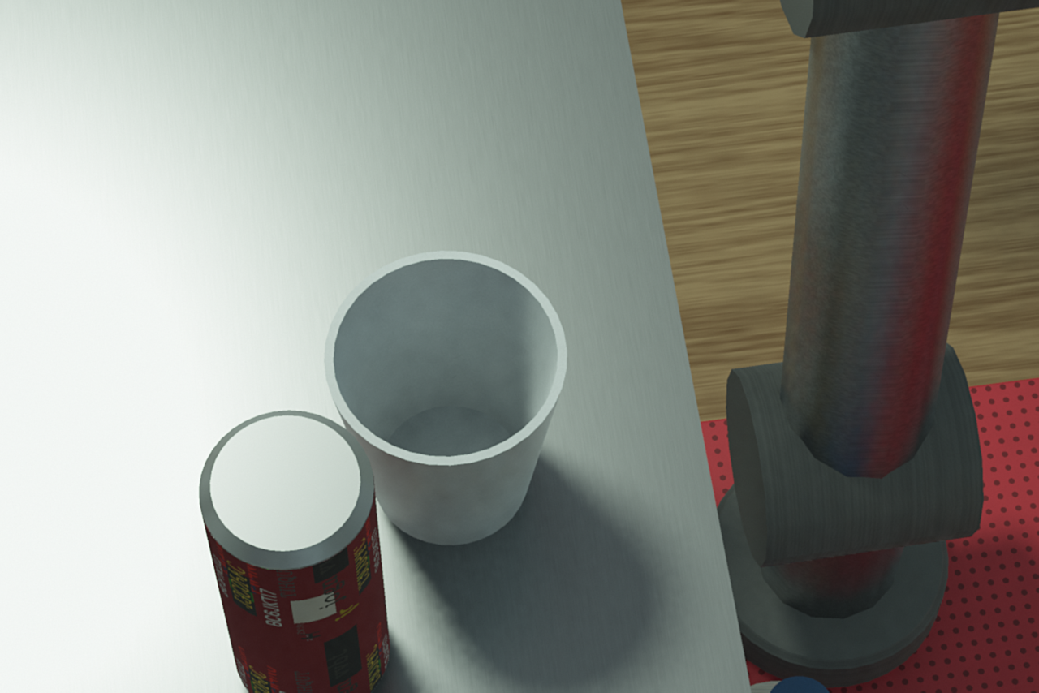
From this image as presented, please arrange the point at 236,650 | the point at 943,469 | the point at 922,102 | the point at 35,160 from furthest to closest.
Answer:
the point at 943,469, the point at 922,102, the point at 35,160, the point at 236,650

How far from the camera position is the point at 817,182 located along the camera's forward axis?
4.190ft

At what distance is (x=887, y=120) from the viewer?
47.91 inches

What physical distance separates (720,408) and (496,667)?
4.833 ft

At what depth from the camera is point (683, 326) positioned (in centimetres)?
247.6

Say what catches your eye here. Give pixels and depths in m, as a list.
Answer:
- cup [447, 389]: 1.012 m

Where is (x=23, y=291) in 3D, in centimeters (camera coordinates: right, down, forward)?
(-18.1, -2.0, 104.7)

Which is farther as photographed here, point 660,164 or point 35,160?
point 660,164

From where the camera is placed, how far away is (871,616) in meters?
1.57

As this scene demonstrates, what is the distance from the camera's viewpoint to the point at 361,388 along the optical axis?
97.5 centimetres

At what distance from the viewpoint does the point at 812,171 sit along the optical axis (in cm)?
127.7

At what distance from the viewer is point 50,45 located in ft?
3.60

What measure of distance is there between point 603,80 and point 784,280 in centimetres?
142.2

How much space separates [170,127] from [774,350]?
143.1 centimetres

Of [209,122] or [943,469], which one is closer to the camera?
[209,122]

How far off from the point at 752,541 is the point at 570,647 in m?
0.52

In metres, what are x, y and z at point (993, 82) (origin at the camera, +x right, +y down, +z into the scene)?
(0.429, -0.239, 2.596)

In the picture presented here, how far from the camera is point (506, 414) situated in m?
1.01
